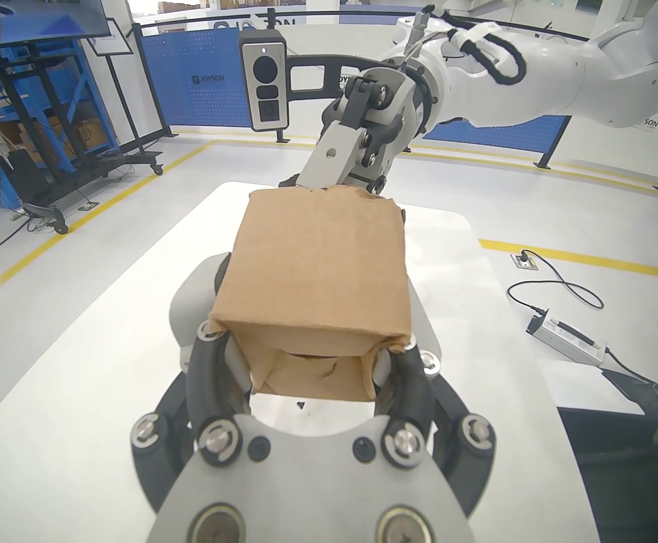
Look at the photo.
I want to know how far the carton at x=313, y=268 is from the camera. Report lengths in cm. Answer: Approx. 9.7 cm.
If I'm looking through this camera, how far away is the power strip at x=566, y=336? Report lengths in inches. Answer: Approx. 36.8 in.
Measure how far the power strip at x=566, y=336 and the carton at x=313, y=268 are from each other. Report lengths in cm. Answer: Approx. 135.1 cm.
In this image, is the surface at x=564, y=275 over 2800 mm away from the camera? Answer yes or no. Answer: No.
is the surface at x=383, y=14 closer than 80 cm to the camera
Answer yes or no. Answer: No.
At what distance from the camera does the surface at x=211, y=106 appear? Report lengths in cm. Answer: Approx. 275.2 cm.
